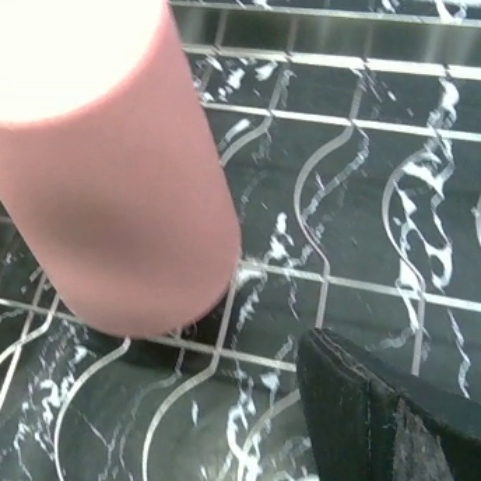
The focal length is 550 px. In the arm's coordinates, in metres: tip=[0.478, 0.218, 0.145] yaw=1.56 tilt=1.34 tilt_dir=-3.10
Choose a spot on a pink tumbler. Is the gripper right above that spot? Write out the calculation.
Pink tumbler: pixel (55, 53)
Spot straight below the gripper: (197, 428)
Gap right in the image ≈ -0.009 m
Gap up in the image ≈ 0.051 m
Image right, in the arm's axes = (cos(yaw), sin(yaw)) = (cos(1.56), sin(1.56)) = (0.011, 1.000)
Image up, in the arm's axes = (-sin(yaw), cos(yaw)) = (-1.000, 0.011)
Move = gap right × image right + gap up × image up = -0.009 × (0.011, 1.000) + 0.051 × (-1.000, 0.011) = (-0.051, -0.008) m
Goal = tip + move = (0.478, 0.218) + (-0.051, -0.008) = (0.427, 0.210) m
Distance to move = √((-0.051)² + (-0.008)²) = 0.052 m
Lined up (within 0.02 m)? 0.052 ≥ 0.02, so no
